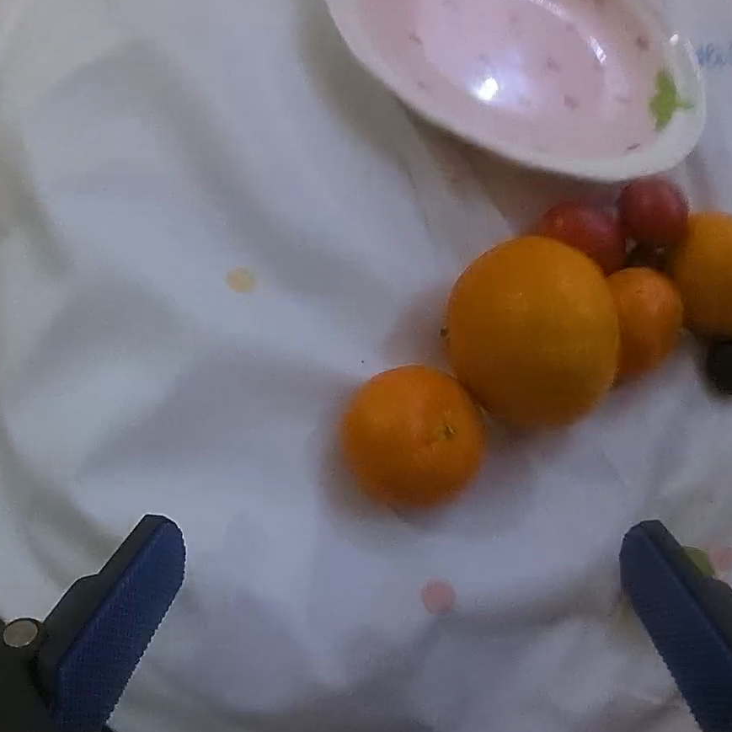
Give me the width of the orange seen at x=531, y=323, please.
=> Maybe 53 mm.
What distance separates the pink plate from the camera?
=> About 226 mm from the camera.
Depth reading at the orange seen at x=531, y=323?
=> Approximately 146 mm.
